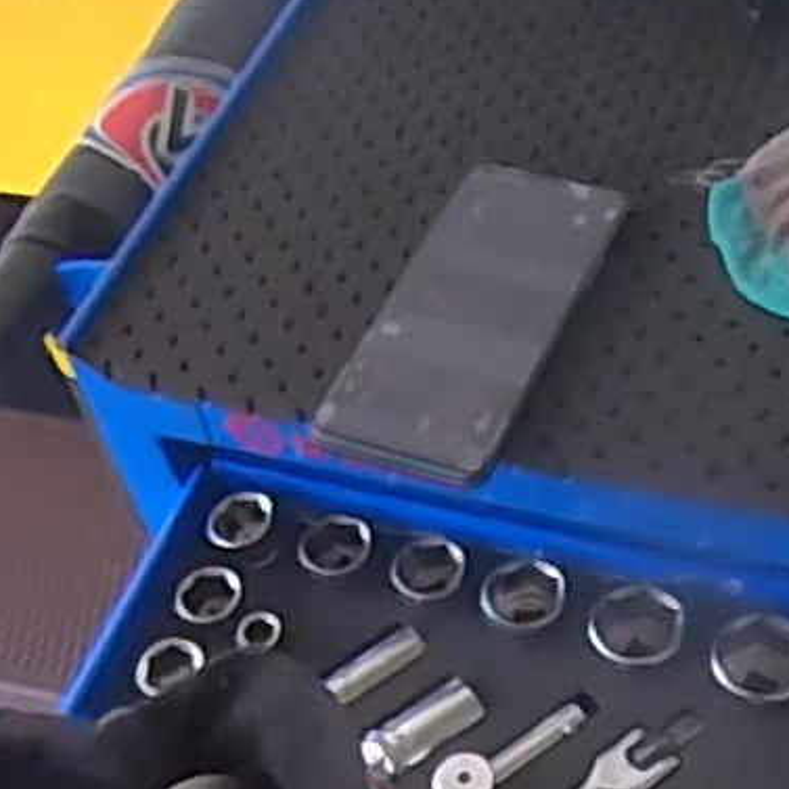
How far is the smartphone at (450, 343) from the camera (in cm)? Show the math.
Edge pixels: (546, 175), (390, 464)
Actual size across the view ≈ 13.4 cm
Size in the image = √((546 − 390)² + (464 − 175)²) = 328 px
Focal length ≈ 1310 px
Distance from the camera = focal length × actual size / size in the image = 1310 × 13.4 / 328 = 53.5 cm
